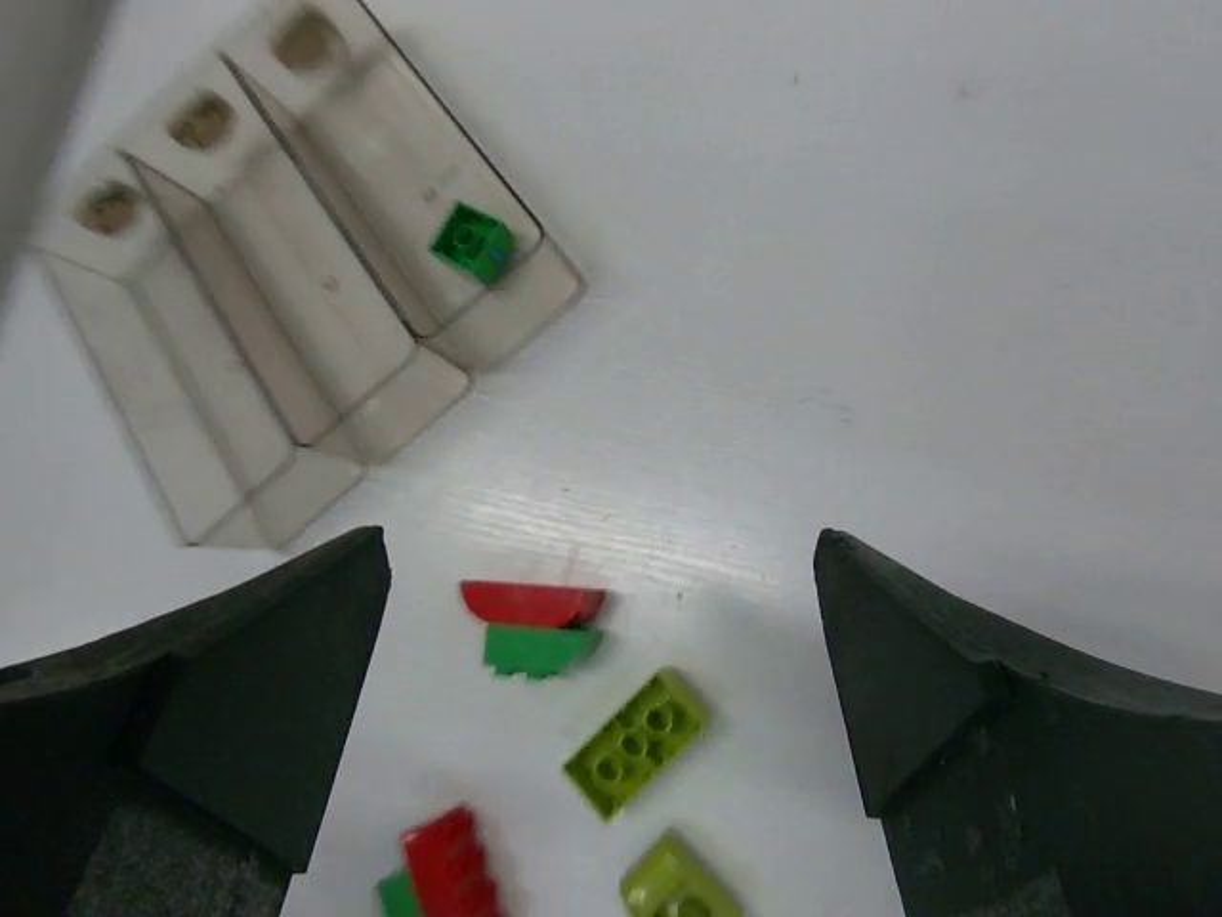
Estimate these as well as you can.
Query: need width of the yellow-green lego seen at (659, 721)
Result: 30 millimetres
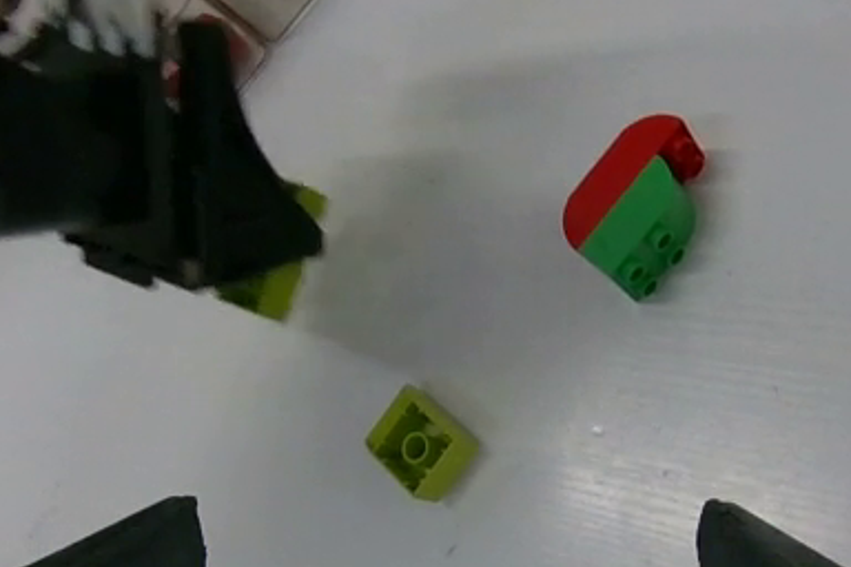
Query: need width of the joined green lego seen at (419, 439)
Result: 44 millimetres
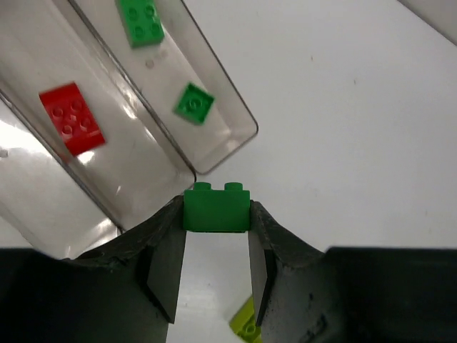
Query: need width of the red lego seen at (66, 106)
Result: 31 millimetres
